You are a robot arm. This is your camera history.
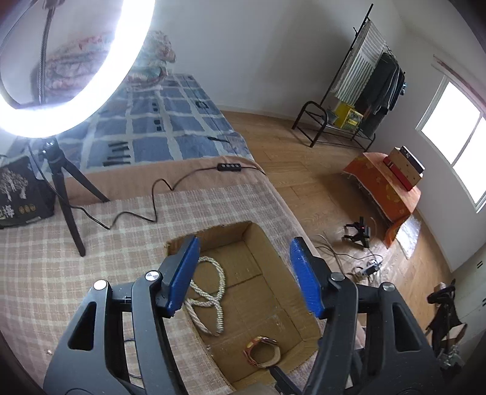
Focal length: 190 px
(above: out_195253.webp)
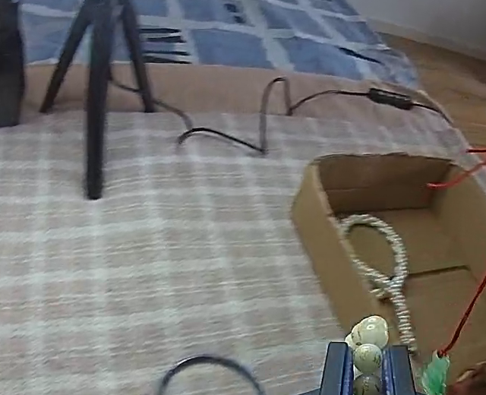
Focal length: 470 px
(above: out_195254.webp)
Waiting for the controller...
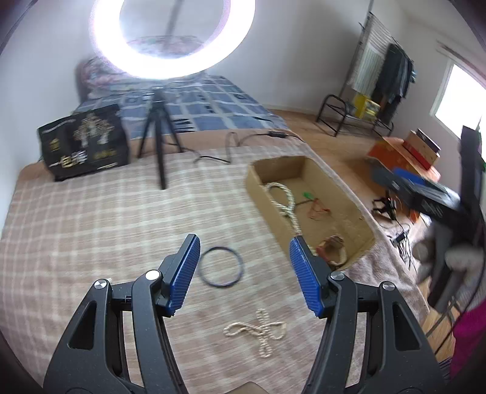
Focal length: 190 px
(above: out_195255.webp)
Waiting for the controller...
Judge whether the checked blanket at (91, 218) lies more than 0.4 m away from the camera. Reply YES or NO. NO
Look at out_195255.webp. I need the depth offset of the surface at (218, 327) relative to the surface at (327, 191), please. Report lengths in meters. -0.195 m
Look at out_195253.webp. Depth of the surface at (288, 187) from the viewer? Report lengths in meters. 1.112 m
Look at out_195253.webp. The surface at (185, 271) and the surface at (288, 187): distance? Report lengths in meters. 1.072 m
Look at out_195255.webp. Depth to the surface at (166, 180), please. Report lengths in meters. 0.369 m
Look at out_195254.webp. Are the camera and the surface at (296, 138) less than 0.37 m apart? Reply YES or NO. NO
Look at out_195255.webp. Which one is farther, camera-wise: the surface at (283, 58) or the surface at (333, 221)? the surface at (283, 58)
